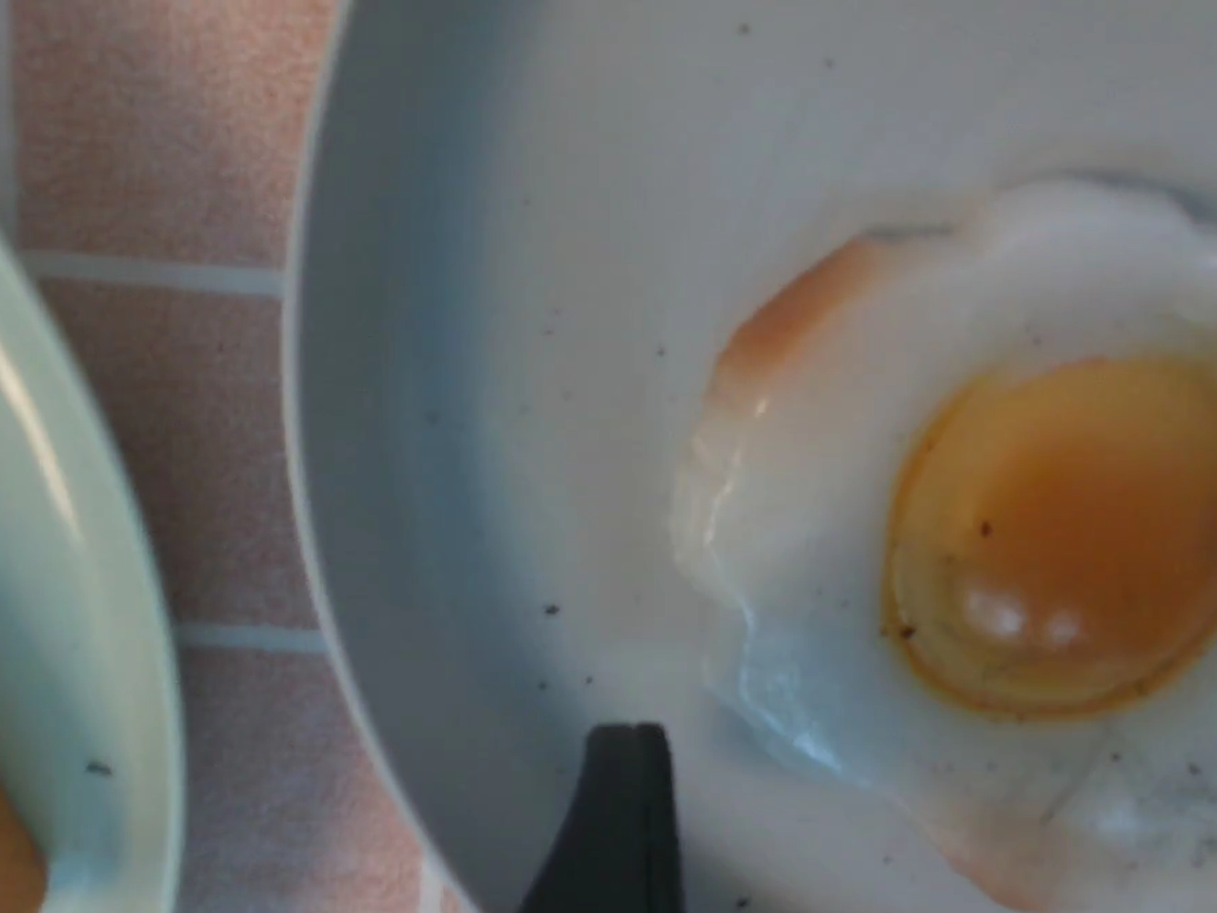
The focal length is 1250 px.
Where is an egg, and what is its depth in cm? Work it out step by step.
Location: (1023, 479)
Edges: (1020, 186), (1020, 910)
Apparent span = 910 − 186 = 724 px
Physical span ≈ 8.1 cm
Depth = focal length × physical span / apparent span = 1250 × 8.1 / 724 = 14.0 cm
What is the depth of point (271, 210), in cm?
13.2
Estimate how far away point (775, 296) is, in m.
0.132
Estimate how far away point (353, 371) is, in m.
0.131
